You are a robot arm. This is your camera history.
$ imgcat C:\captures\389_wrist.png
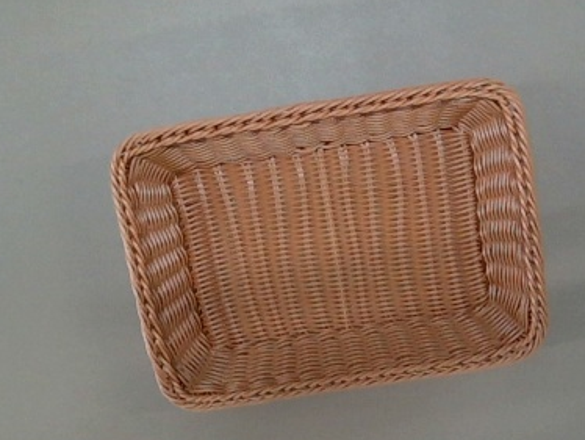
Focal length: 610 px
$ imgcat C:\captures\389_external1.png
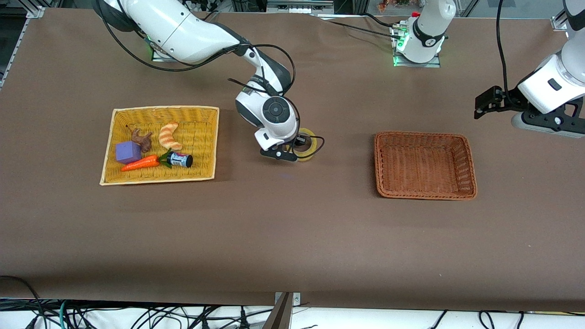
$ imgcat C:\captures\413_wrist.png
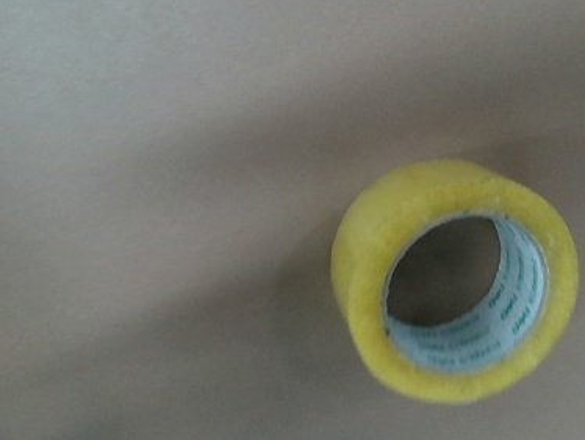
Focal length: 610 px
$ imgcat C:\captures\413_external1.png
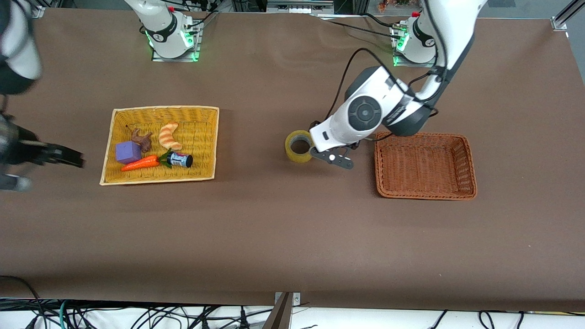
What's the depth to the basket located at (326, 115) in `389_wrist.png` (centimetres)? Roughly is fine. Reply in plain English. The camera sees the basket located at (326, 115) in `389_wrist.png` at a depth of 49 centimetres.
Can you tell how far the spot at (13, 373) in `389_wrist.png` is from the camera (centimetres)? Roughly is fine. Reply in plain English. Measured from the camera, the spot at (13, 373) in `389_wrist.png` is 59 centimetres away.
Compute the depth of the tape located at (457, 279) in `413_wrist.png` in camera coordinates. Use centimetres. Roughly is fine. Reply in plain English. The estimated depth of the tape located at (457, 279) in `413_wrist.png` from the camera is 32 centimetres.
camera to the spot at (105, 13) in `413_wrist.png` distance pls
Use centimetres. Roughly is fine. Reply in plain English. From the lens, the spot at (105, 13) in `413_wrist.png` is about 27 centimetres away.
